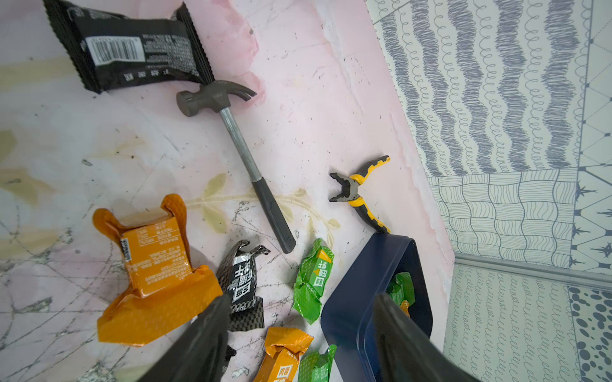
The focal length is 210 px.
Operator: Suppose the green cookie packet located at (315, 267) is pushed on its left side, camera view. Does it slide toward the black packet located at (124, 52)?
A. yes
B. no
Robot: B
Operator: In image coordinates where x increases rightward, what sign, positive or negative, does the horizontal displacement from the green cookie packet located at (315, 267) to the black packet located at (124, 52) have?
A. negative
B. positive
Robot: A
Operator: To touch the black packet located at (124, 52), would the camera have to travel farther than the orange packet located at (287, 343) is from it?
A. no
B. yes
Robot: A
